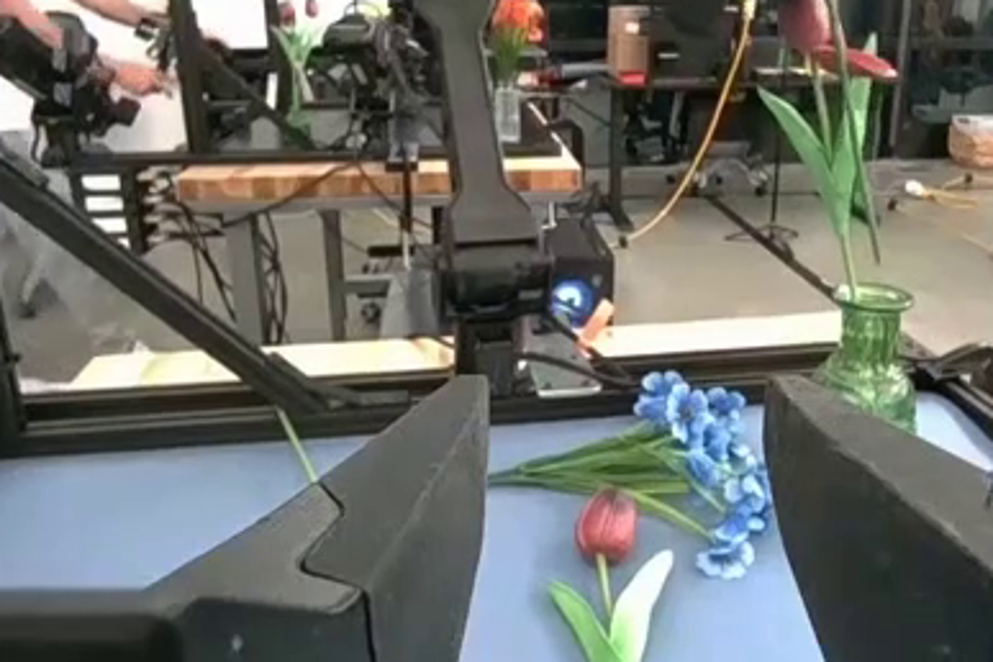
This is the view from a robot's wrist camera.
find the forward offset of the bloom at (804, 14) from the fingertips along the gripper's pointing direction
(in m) 0.372 m.
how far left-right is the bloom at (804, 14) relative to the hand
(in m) 0.116 m right.
